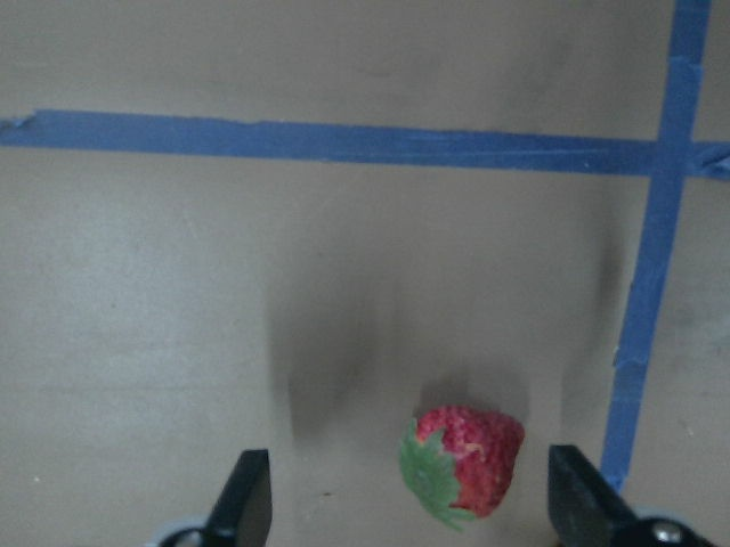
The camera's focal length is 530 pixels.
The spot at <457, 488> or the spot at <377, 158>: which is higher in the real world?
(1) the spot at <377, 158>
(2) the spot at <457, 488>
2
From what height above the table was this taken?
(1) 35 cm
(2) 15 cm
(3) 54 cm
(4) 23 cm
2
